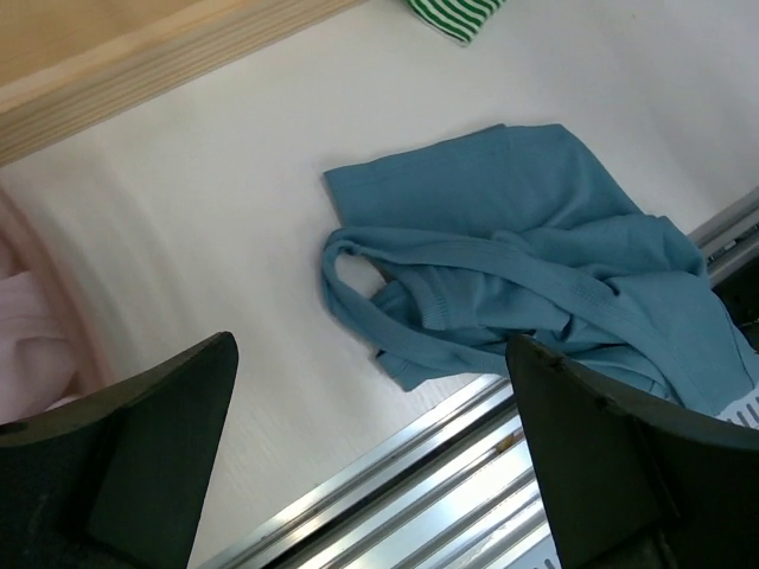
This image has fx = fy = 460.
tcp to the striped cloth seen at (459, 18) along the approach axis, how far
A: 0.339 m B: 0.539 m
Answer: A
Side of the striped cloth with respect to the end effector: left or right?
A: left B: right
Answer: B
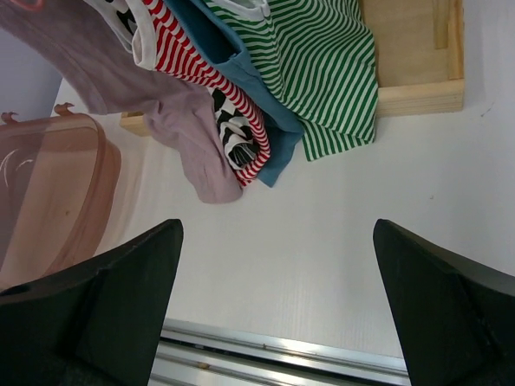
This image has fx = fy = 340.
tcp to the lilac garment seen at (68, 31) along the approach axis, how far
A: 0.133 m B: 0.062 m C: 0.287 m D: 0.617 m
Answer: C
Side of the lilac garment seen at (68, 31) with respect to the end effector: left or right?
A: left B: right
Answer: A
